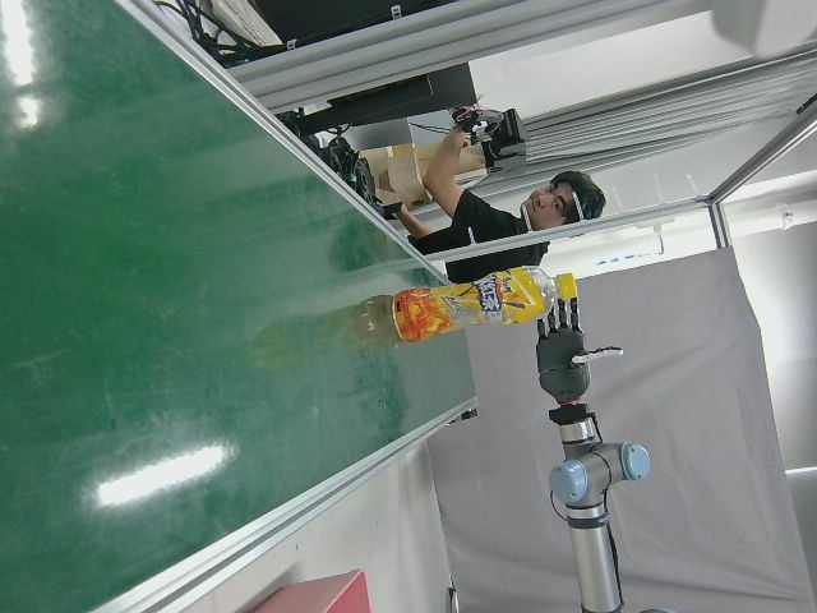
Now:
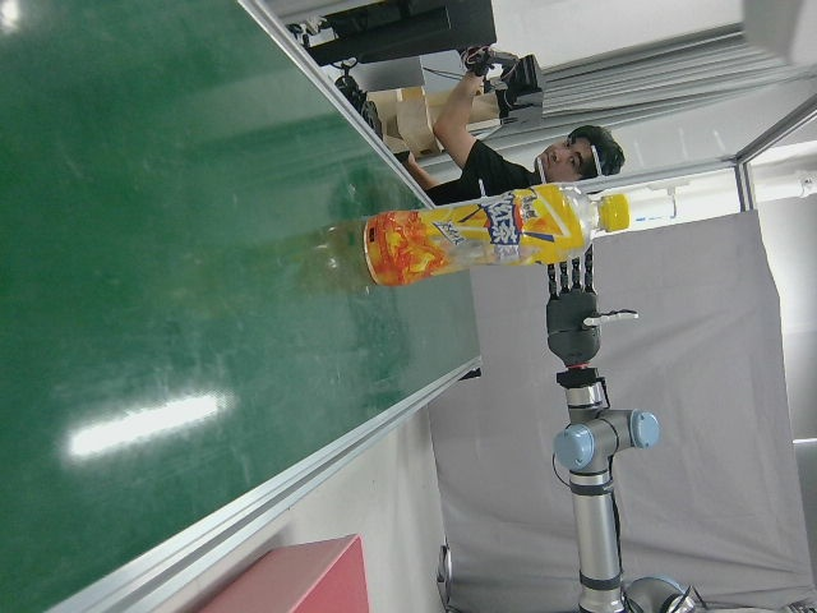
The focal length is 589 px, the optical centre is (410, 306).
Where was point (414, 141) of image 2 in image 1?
[405, 193]
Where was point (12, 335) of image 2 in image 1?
[108, 392]
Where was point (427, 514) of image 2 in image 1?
[430, 555]
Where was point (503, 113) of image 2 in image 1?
[489, 162]
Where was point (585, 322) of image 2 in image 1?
[573, 360]
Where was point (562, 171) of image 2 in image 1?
[546, 215]
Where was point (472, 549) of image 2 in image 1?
[478, 590]
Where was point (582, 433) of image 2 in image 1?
[575, 468]
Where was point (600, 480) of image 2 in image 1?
[595, 513]
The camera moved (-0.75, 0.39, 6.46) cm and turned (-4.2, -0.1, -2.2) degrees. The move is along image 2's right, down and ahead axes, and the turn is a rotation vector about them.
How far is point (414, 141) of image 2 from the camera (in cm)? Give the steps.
Match in image 1: (405, 193)
Lens distortion: small
Corrected for the turn = (405, 193) rotated by (4.2, 0.1, 2.2) degrees = (411, 147)
Shift in y = 147 - 141 = 6 px, too small to triangulate
Depth ≈ 186.1 cm
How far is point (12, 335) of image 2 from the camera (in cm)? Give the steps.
Match in image 1: (108, 392)
Lens distortion: small
Corrected for the turn = (108, 392) rotated by (4.2, 0.1, 2.2) degrees = (109, 337)
Shift in x = 109 - 12 = 97 px
Pixels from centre = 109 - 410 = -301 px
Depth = (focal length · move right - pixels from centre · move ahead) / shift = (589 · (-0.75) - (-301) · 6.46) / 97 = (-441.75 - (-1944.46)) / 97 = 1502.71 / 97 = 15.5 cm
